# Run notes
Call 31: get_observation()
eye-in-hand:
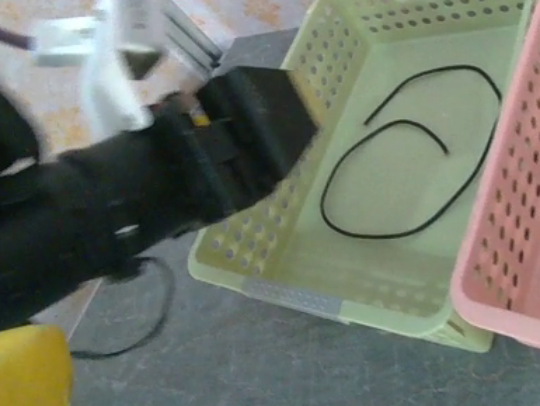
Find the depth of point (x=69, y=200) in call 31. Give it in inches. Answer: 9.3 inches
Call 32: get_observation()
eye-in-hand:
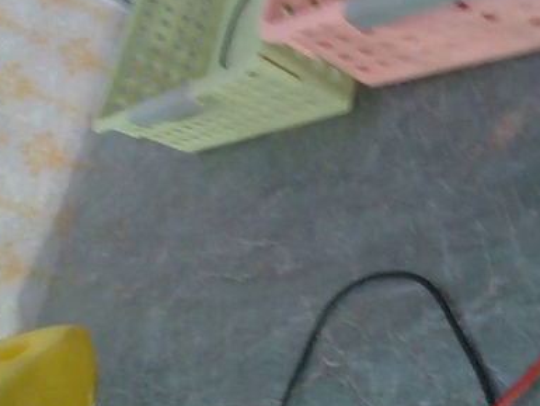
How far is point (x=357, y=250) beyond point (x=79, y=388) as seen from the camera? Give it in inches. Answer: 8.0 inches
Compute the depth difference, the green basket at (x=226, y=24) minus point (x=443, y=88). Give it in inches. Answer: 8.6 inches
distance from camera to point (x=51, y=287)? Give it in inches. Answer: 25.1 inches
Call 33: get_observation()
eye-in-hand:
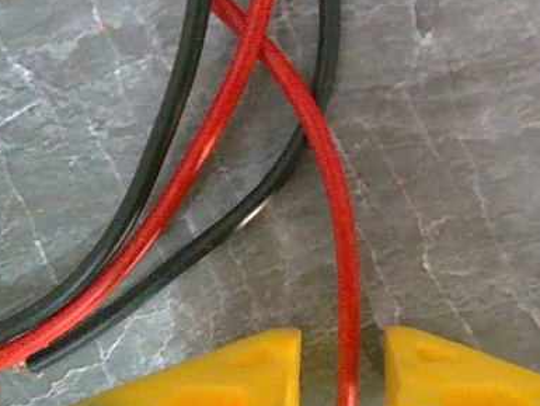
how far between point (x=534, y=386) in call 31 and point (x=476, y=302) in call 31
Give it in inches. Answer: 3.0 inches
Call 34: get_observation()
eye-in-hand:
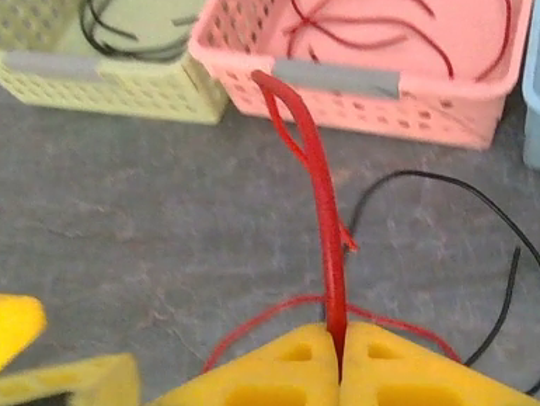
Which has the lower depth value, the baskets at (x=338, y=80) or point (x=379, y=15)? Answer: The baskets at (x=338, y=80)
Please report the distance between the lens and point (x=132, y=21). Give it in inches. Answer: 20.1 inches
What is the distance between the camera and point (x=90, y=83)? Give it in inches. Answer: 16.4 inches
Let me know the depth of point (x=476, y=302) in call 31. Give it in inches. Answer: 10.5 inches
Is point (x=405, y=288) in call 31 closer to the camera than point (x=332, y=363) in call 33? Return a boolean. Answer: False
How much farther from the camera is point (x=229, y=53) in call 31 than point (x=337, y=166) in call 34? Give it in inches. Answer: 12.5 inches
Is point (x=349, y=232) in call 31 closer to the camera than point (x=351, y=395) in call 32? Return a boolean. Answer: False
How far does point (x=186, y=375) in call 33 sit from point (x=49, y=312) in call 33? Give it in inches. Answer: 1.4 inches
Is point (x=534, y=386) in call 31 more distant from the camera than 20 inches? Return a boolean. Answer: False
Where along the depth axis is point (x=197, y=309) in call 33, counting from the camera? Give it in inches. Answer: 3.9 inches
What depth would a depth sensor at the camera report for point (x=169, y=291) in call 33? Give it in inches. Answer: 3.9 inches
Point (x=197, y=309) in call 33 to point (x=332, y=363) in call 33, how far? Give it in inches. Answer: 1.0 inches
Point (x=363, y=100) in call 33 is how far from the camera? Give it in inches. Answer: 3.3 inches
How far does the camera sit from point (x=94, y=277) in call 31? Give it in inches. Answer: 10.0 inches
